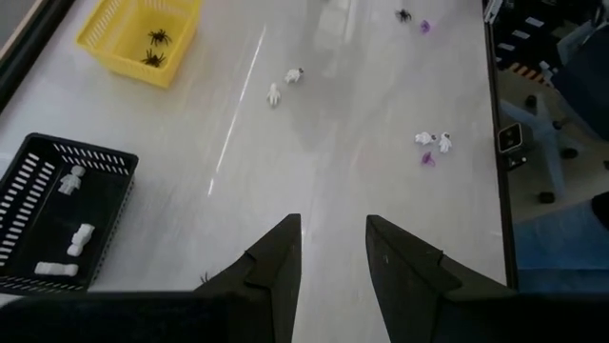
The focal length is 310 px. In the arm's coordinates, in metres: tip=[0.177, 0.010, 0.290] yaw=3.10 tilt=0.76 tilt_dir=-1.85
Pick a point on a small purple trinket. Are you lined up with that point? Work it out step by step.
Small purple trinket: pixel (428, 161)
Going straight down, the gripper lands at: (263, 279)
Error right in the image: about 0.256 m
Error up in the image: about 0.185 m
Image right, in the arm's axes = (cos(yaw), sin(yaw)) = (cos(3.10), sin(3.10)) = (-0.999, 0.042)
Image up, in the arm's axes = (-sin(yaw), cos(yaw)) = (-0.042, -0.999)
Move = error right * image right + error up * image up = 0.256 * (-0.999, 0.042) + 0.185 * (-0.042, -0.999) = (-0.264, -0.174) m
New position = tip + move = (0.177, 0.010) + (-0.264, -0.174) = (-0.087, -0.164) m
Distance to move = sqrt((-0.264)^2 + (-0.174)^2) = 0.316 m
Lined up (within 0.02 m)? 0.316 >= 0.02, so no
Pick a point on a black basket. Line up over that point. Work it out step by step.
Black basket: pixel (43, 214)
Going straight down, the gripper lands at: (263, 279)
Error right in the image: about -0.251 m
Error up in the image: about 0.063 m
Image right, in the arm's axes = (cos(yaw), sin(yaw)) = (cos(3.10), sin(3.10)) = (-0.999, 0.042)
Image up, in the arm's axes = (-sin(yaw), cos(yaw)) = (-0.042, -0.999)
Move = error right * image right + error up * image up = -0.251 * (-0.999, 0.042) + 0.063 * (-0.042, -0.999) = (0.248, -0.073) m
New position = tip + move = (0.177, 0.010) + (0.248, -0.073) = (0.425, -0.063) m
Distance to move = sqrt(0.248^2 + (-0.073)^2) = 0.259 m
Lined up before moving (within 0.02 m)? 0.259 >= 0.02, so no
